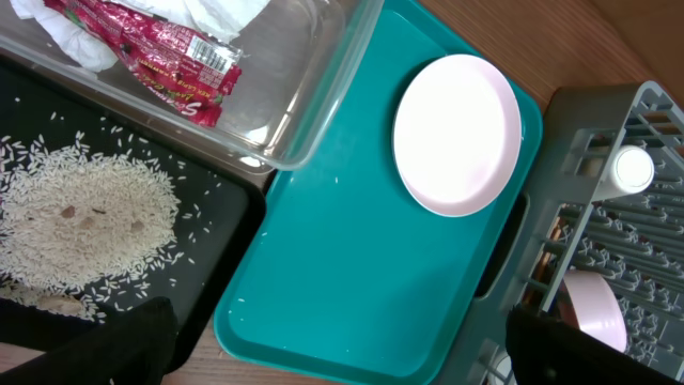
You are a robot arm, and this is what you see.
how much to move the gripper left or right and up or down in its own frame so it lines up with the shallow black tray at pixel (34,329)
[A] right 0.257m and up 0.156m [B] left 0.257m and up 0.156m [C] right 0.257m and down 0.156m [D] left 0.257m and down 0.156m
D
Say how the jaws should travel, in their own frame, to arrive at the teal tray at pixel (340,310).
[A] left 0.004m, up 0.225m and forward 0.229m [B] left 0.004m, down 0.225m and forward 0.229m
B
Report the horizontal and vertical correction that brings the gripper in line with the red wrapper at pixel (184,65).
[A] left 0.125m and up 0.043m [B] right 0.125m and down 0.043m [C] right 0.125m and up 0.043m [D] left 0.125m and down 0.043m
A
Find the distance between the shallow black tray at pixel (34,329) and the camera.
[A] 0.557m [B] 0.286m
B
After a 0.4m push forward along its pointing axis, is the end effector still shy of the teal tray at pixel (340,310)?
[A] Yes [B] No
B
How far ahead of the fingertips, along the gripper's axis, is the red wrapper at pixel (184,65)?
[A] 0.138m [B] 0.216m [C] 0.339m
B
